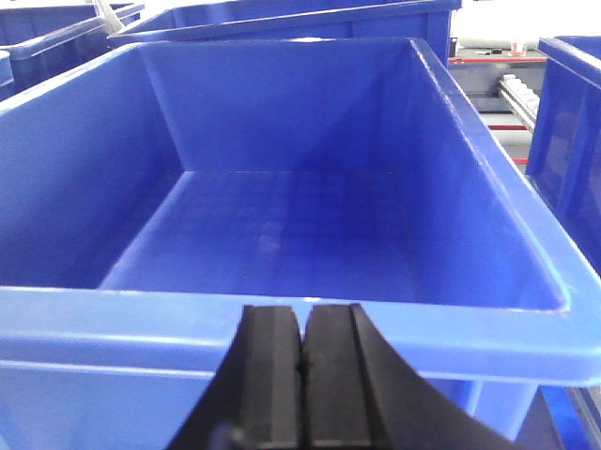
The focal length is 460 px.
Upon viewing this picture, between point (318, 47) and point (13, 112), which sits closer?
point (13, 112)

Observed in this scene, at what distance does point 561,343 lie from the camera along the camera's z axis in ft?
0.482

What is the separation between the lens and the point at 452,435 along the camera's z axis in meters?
0.066

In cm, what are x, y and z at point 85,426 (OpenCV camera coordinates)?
(-9.7, 9.9, 21.1)

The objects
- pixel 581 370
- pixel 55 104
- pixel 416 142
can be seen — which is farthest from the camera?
pixel 416 142

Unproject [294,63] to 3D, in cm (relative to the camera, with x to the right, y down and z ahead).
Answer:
(-0.7, -17.2, 55.2)

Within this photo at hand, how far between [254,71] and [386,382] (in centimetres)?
52.4

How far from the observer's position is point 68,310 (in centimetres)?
16.9

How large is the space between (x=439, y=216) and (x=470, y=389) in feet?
0.594

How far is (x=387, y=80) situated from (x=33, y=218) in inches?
15.51

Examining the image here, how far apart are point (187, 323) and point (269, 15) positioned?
2.876 ft

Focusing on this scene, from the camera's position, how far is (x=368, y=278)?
418mm

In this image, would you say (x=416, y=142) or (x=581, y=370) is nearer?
(x=581, y=370)

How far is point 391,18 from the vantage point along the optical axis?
0.629 metres

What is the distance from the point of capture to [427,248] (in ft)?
1.218

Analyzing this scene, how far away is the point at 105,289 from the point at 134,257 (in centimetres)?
4.9

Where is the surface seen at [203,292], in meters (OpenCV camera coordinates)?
(-0.086, 0.074, 0.412)

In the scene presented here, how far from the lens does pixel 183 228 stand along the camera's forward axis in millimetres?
507

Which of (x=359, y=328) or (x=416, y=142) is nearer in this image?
(x=359, y=328)

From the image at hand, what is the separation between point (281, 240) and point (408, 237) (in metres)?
0.128

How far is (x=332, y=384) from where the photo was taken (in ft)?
0.268

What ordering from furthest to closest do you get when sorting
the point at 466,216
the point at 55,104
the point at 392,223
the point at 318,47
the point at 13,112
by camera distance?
the point at 318,47 > the point at 392,223 > the point at 55,104 > the point at 13,112 > the point at 466,216

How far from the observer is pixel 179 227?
50.9cm
